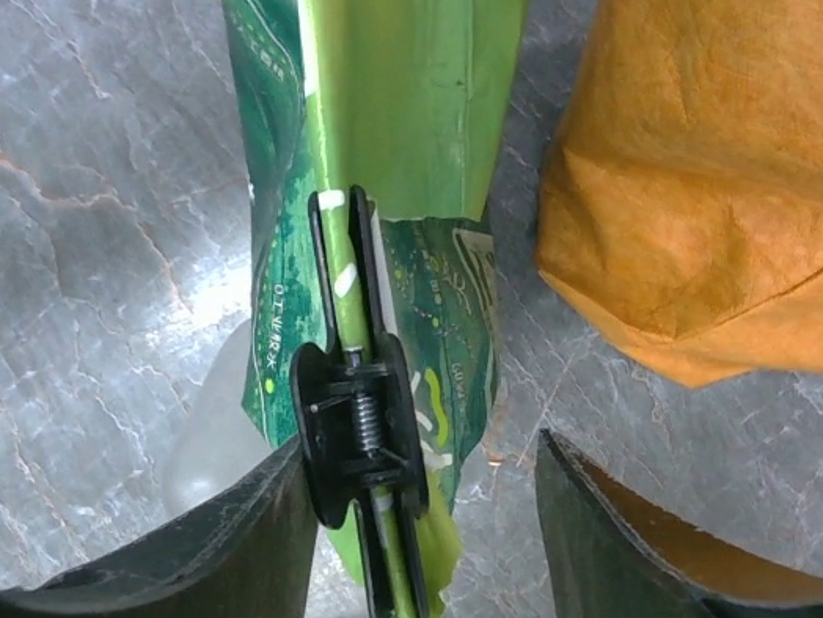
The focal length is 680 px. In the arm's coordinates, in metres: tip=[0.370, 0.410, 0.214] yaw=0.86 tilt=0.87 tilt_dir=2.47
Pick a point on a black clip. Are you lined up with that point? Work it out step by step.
Black clip: at (349, 381)
Where the gripper would land if lowered straight down: (427, 448)
Offset right in the image ≈ -0.014 m
Offset up in the image ≈ 0.015 m
Image right, in the arm's axes = (cos(yaw), sin(yaw)) = (cos(0.86), sin(0.86)) = (0.652, 0.758)
Image up, in the arm's axes = (-sin(yaw), cos(yaw)) = (-0.758, 0.652)
Move = offset right × image right + offset up × image up = -0.014 × (0.652, 0.758) + 0.015 × (-0.758, 0.652) = (-0.020, -0.001) m
Target = tip + move = (0.370, 0.410) + (-0.020, -0.001) = (0.350, 0.409) m
Length of the move = √((-0.020)² + (-0.001)²) = 0.02002 m
Lined up (within 0.02 m)? 0.02002 ≥ 0.02, so no
